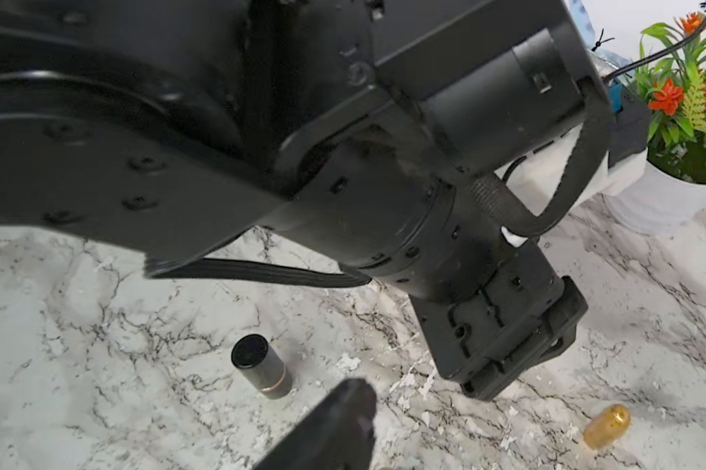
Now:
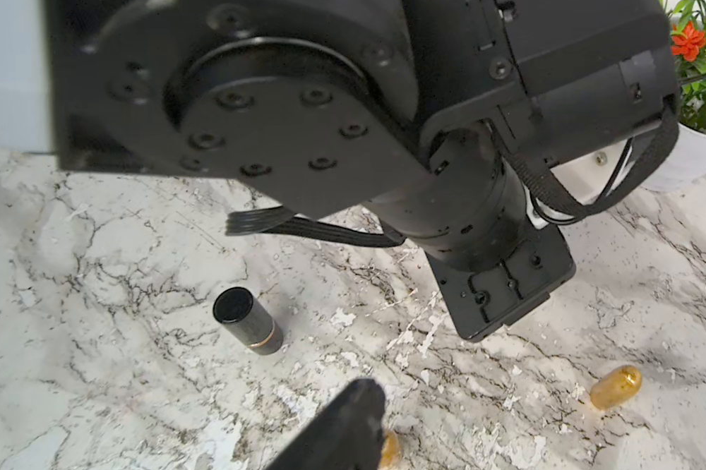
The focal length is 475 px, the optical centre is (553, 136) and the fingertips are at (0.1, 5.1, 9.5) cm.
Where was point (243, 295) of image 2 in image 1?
[259, 342]
